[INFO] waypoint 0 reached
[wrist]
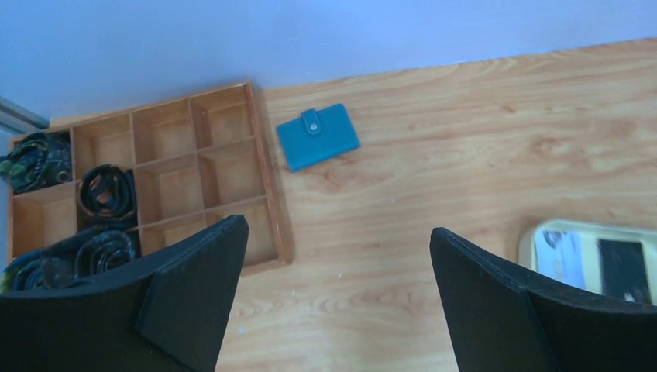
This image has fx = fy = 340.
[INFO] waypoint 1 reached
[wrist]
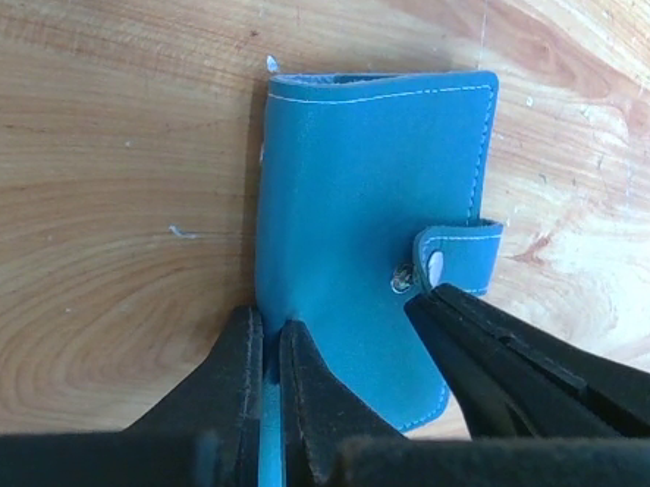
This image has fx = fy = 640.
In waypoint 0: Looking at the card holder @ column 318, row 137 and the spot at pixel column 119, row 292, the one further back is the card holder @ column 318, row 137.
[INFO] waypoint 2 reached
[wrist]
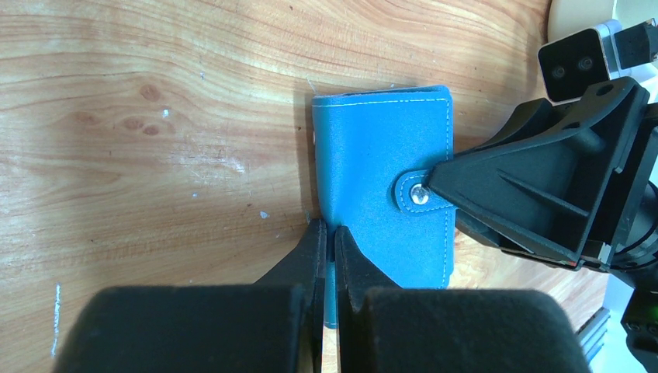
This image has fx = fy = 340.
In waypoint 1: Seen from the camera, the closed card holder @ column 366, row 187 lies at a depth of 14.6 centimetres.
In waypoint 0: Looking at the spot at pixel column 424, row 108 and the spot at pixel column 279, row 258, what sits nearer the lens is the spot at pixel column 279, row 258.
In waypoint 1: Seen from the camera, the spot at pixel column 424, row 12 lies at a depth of 15.9 centimetres.
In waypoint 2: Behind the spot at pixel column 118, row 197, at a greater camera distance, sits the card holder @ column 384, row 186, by 4.5 centimetres.
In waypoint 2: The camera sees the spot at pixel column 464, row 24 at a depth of 19.2 centimetres.
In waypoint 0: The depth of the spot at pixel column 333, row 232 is 46.1 centimetres.
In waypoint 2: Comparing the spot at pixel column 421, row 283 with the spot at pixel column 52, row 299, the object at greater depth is the spot at pixel column 421, row 283.
